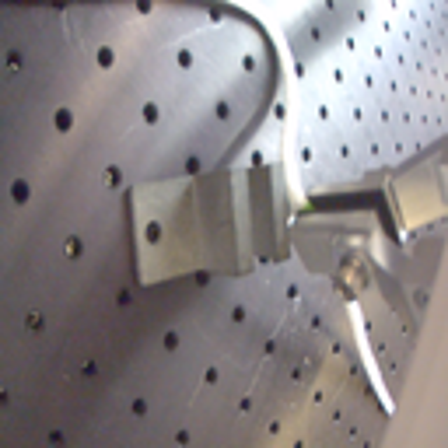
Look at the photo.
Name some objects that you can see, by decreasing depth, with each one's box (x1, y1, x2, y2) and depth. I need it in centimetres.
- white cable: [346, 301, 396, 416]; 21.0 cm
- metal bracket: [130, 164, 290, 287]; 13.5 cm

